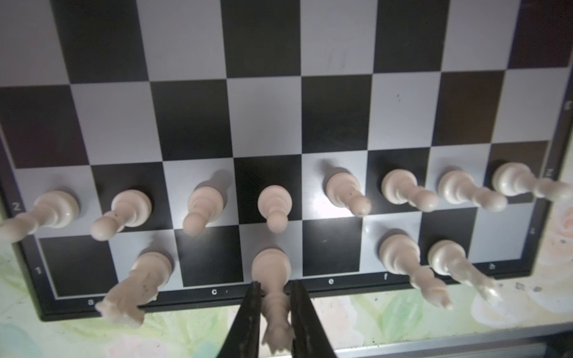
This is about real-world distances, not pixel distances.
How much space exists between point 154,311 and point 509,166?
0.196 meters

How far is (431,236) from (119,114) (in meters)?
0.163

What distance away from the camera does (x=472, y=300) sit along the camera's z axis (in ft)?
0.530

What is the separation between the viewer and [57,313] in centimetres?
11.0

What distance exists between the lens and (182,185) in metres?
0.099

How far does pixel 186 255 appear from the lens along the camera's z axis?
10.8cm

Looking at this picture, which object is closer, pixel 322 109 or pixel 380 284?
pixel 322 109

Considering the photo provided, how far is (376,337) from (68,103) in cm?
22.0

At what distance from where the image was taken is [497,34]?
0.098 meters

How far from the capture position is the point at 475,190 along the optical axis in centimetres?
10.0

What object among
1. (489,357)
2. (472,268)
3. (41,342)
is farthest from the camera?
(489,357)

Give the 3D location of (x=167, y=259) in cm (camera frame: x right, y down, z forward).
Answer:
(-5.9, 3.7, 10.6)

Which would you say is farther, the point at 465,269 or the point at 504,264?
the point at 504,264

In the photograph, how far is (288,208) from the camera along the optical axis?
10.1 cm

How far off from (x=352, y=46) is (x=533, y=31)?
83 mm

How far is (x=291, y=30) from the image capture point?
0.087 m

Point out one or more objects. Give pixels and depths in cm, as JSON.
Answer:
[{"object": "white queen", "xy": [272, 269], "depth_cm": 10.3}, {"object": "bishop", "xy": [400, 256], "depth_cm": 11.0}, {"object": "knight", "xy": [144, 275], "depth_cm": 9.5}]

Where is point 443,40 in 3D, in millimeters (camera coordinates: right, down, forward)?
(68, -57, 95)
